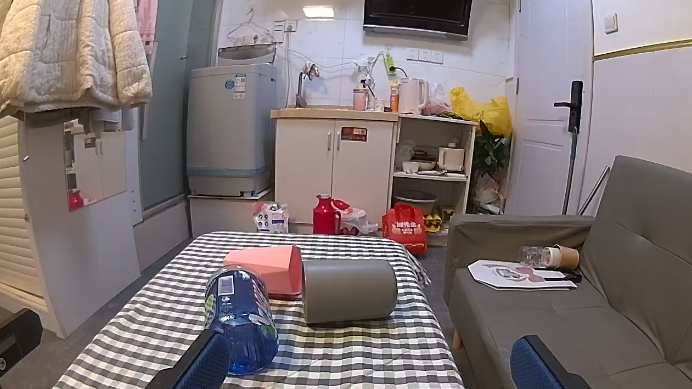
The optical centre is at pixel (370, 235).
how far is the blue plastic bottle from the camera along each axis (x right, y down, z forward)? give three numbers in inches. (-5.0, 2.2, 11.6)
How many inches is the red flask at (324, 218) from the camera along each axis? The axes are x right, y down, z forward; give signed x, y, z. (-9.3, -3.5, 66.0)
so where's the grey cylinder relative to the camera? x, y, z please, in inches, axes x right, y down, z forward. (-1.3, 2.2, 13.9)
